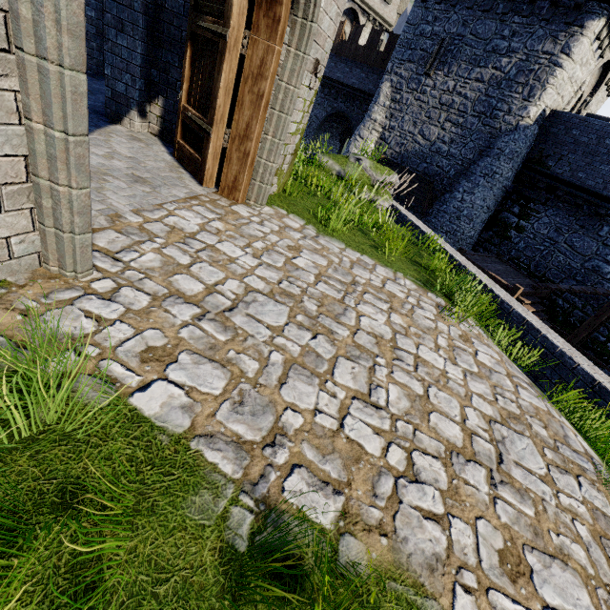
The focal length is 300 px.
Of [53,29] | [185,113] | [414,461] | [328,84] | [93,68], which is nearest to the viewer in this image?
[53,29]

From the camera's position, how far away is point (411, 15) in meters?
18.1

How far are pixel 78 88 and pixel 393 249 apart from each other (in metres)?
5.26

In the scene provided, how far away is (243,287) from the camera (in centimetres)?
332

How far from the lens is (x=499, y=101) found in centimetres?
1560

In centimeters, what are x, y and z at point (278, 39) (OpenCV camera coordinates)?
(-34, -347, 399)

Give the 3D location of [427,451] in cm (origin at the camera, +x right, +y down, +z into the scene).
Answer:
(98, 118, 245)

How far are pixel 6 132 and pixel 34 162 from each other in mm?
204

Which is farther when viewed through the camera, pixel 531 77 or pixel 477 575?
pixel 531 77

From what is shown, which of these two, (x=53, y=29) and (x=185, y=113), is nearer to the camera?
(x=53, y=29)

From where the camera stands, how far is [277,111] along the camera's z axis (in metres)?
4.54

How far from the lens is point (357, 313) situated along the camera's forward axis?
3760mm

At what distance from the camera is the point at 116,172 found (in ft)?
14.4

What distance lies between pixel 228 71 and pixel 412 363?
4.55 metres

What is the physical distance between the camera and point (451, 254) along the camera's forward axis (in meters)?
7.96

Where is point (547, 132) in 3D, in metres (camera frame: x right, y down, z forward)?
(12.37, -8.77, 15.55)

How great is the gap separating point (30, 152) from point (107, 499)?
218cm

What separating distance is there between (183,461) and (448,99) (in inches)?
860

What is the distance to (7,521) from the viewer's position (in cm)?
122

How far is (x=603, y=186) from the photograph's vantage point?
1393cm

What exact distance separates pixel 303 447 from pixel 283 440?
0.49 ft

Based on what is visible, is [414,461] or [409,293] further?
[409,293]

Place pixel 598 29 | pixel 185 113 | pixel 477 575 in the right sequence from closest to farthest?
1. pixel 477 575
2. pixel 185 113
3. pixel 598 29
